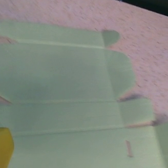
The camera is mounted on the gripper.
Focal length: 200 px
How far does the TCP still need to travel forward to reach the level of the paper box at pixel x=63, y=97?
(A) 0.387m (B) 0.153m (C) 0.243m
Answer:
B
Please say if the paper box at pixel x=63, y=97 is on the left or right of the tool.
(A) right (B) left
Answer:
B
